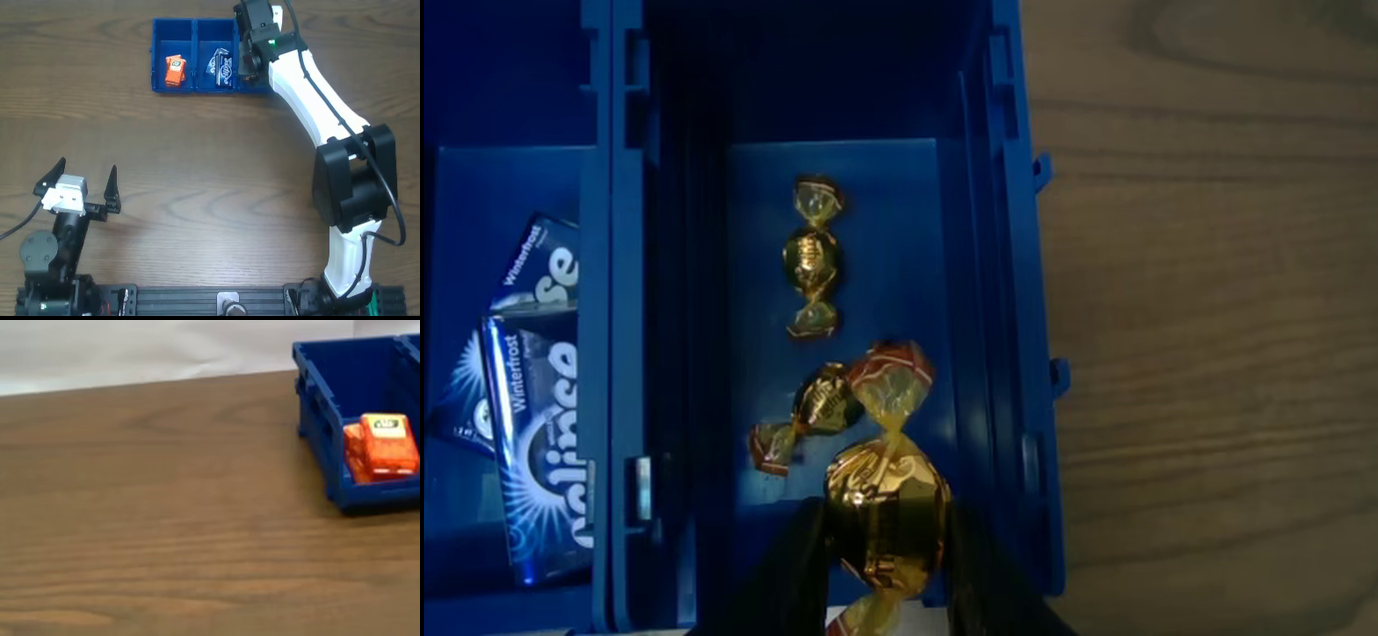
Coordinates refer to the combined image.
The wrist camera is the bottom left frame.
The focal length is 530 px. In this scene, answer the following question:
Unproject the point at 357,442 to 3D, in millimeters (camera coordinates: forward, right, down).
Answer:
(399, 113, -28)

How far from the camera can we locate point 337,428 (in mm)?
367

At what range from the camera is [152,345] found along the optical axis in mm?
592

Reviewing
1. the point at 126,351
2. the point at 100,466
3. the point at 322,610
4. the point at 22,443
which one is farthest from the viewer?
the point at 126,351

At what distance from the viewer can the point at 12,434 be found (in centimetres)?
54.0

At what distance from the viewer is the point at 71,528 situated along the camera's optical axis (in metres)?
0.408

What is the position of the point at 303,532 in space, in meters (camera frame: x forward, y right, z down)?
(0.383, 0.068, 0.039)

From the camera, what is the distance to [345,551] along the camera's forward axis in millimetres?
363

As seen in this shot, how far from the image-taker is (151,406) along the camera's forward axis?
568mm

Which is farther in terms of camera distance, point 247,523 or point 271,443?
point 271,443

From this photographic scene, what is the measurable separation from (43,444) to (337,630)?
0.333m

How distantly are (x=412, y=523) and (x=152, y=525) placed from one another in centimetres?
19.1

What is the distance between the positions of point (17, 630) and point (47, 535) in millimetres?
88

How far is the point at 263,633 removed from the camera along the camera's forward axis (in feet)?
1.026

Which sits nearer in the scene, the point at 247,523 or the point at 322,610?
the point at 322,610

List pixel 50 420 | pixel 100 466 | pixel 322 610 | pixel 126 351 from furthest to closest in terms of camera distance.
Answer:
pixel 126 351 → pixel 50 420 → pixel 100 466 → pixel 322 610

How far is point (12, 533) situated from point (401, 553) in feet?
0.927

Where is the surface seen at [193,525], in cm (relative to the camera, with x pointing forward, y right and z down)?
(39.9, -1.1, 3.5)

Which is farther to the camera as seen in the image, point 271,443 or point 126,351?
point 126,351

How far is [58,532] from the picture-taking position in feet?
1.331

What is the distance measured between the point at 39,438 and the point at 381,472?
0.327m

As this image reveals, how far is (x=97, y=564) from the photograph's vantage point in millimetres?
373

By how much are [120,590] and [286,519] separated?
0.131 meters
